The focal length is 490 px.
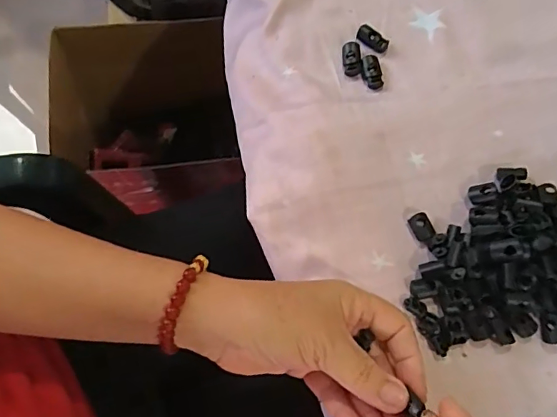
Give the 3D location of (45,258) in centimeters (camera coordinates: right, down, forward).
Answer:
(-13.6, 2.9, 28.6)

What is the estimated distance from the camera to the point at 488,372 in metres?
0.34

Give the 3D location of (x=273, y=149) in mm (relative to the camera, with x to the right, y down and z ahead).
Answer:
(-4, -46, 386)

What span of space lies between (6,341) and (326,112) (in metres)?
0.29

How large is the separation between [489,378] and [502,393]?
1.2 centimetres

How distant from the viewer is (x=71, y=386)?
344 mm

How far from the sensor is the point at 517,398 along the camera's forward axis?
0.33m

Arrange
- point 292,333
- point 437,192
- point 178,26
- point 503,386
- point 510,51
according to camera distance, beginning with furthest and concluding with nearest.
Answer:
point 178,26 → point 510,51 → point 437,192 → point 503,386 → point 292,333

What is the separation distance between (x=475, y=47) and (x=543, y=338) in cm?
24.4

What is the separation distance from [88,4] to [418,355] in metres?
1.10

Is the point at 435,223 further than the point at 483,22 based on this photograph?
No

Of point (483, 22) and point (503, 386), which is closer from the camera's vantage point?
point (503, 386)

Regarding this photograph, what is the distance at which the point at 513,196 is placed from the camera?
0.36 m

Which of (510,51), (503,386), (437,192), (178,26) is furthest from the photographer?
(178,26)

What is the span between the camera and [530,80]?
1.356 feet

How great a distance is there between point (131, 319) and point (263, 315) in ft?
0.26

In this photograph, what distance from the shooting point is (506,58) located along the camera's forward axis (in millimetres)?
420

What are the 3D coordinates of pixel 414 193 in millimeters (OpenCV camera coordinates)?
(104, -11, 373)

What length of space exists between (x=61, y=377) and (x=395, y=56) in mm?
362

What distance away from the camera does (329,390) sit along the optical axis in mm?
310

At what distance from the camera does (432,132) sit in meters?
0.40

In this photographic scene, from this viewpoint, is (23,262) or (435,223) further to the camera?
(435,223)

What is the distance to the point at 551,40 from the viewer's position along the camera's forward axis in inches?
16.90
